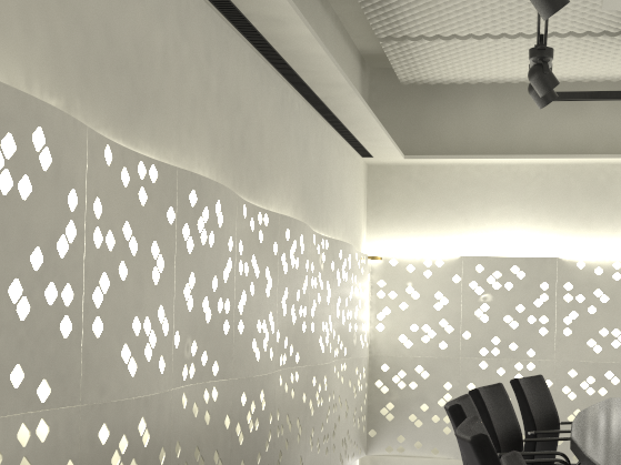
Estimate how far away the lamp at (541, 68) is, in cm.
391.3
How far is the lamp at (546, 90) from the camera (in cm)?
413.3
